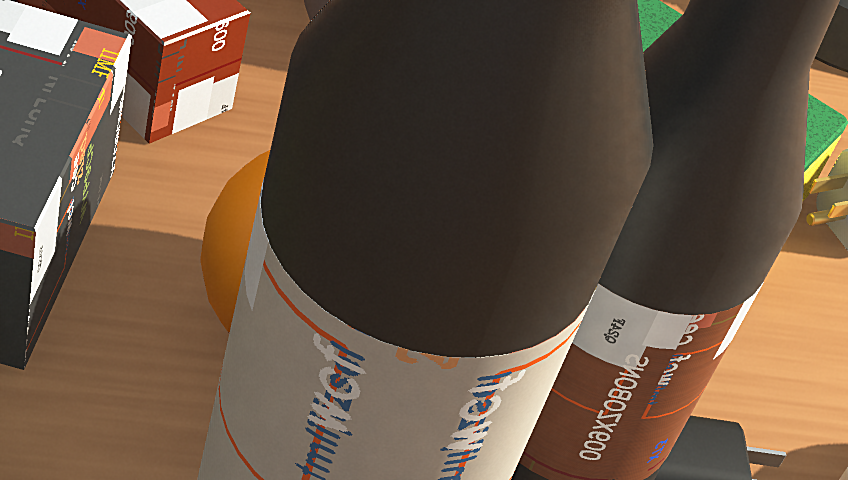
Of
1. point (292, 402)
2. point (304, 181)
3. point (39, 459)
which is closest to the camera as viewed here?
point (304, 181)

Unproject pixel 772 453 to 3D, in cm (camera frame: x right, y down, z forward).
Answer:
(11.0, 6.8, 52.3)

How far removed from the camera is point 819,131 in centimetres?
59.8

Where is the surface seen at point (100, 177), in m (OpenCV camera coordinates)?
(-0.105, -0.020, 0.534)

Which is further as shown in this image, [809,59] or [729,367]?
[729,367]

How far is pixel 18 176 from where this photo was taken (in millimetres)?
463

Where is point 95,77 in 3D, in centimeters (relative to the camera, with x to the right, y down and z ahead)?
(-9.9, -4.9, 49.9)

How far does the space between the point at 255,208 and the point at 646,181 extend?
0.446ft

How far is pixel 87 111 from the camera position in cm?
48.8

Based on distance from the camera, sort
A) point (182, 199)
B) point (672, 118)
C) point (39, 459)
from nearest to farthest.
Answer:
1. point (672, 118)
2. point (39, 459)
3. point (182, 199)

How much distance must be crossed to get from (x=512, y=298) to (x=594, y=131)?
0.125 feet

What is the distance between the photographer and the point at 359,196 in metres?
0.31

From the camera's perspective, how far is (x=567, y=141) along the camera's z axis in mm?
305

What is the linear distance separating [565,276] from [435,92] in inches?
1.99

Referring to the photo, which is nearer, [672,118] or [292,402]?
[292,402]

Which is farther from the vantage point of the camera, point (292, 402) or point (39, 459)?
point (39, 459)

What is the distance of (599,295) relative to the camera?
0.41 meters

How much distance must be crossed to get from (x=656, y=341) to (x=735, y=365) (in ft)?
0.51

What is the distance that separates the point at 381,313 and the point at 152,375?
0.634ft

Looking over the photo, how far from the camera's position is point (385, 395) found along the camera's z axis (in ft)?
1.13

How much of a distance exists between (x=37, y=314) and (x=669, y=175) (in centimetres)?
20.4

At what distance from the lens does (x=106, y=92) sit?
50.1 centimetres

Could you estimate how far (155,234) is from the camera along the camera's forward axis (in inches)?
21.43
